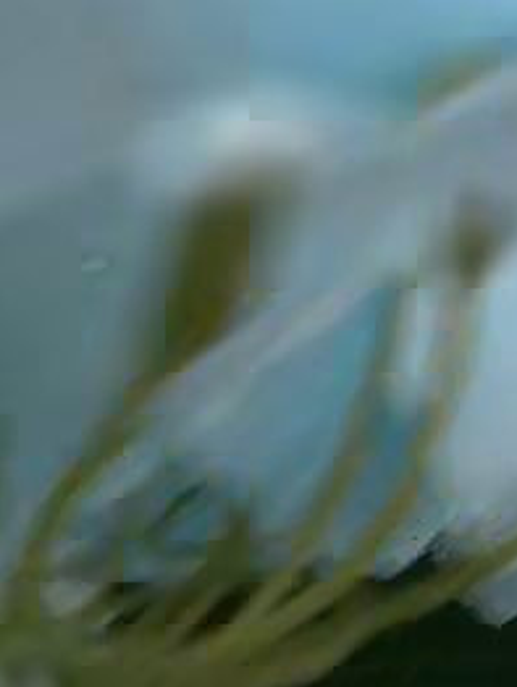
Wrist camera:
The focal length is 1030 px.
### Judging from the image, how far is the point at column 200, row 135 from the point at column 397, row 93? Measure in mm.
Approximately 38 millimeters

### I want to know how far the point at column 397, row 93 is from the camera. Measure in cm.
Approximately 19.3 centimeters

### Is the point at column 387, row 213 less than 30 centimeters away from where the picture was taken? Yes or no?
Yes

